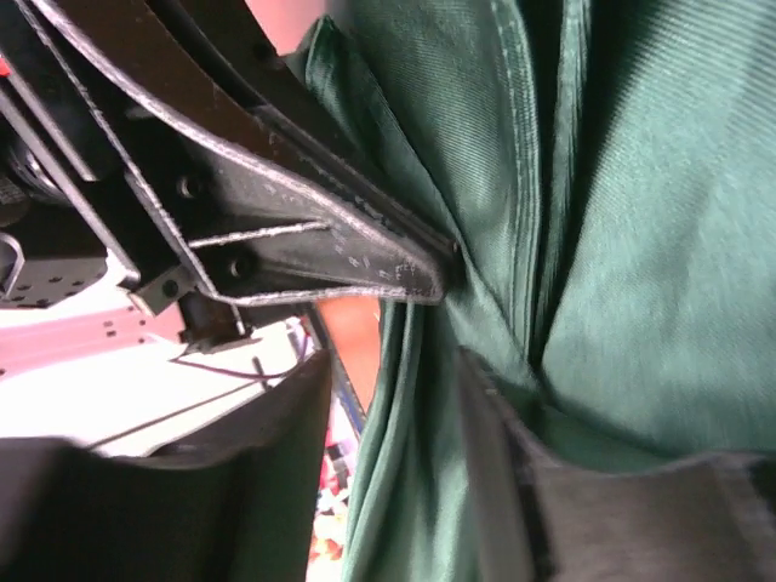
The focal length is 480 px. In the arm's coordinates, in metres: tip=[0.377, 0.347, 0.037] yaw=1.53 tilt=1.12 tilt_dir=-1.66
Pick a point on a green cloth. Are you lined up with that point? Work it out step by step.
Green cloth: at (588, 140)
Spot straight below the gripper: (413, 347)
Gap right in the picture ≈ 0.029 m
Gap up in the picture ≈ 0.083 m
Picture right, in the arm's axes = (cos(yaw), sin(yaw)) = (cos(1.53), sin(1.53)) = (0.041, 0.999)
Picture up, in the arm's axes = (-sin(yaw), cos(yaw)) = (-0.999, 0.041)
Move = gap right × picture right + gap up × picture up = 0.029 × (0.041, 0.999) + 0.083 × (-0.999, 0.041) = (-0.082, 0.032) m
Target = tip + move = (0.377, 0.347) + (-0.082, 0.032) = (0.295, 0.379) m
Distance to move = √((-0.082)² + 0.032²) = 0.088 m
Lined up (within 0.02 m)? 0.088 ≥ 0.02, so no
